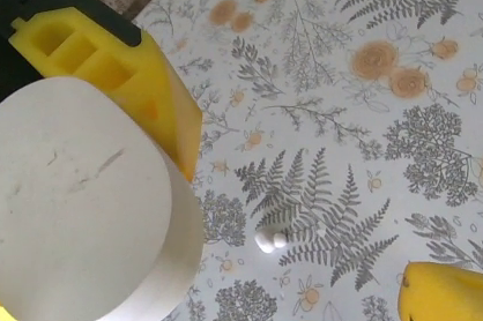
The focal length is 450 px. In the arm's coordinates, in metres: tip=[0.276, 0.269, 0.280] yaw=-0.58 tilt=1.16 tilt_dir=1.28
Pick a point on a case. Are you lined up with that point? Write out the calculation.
Case: pixel (67, 209)
Going straight down, the gripper lands at: (197, 288)
Error right in the image ≈ -0.013 m
Error up in the image ≈ 0.011 m
Image right, in the arm's axes = (cos(yaw), sin(yaw)) = (cos(-0.58), sin(-0.58)) = (0.836, -0.548)
Image up, in the arm's axes = (-sin(yaw), cos(yaw)) = (0.548, 0.836)
Move = error right * image right + error up * image up = -0.013 * (0.836, -0.548) + 0.011 * (0.548, 0.836) = (-0.005, 0.016) m
Goal = tip + move = (0.276, 0.269) + (-0.005, 0.016) = (0.271, 0.285) m
Distance to move = sqrt((-0.005)^2 + 0.016^2) = 0.017 m
Lined up (within 0.02 m)? 0.017 < 0.02, so yes
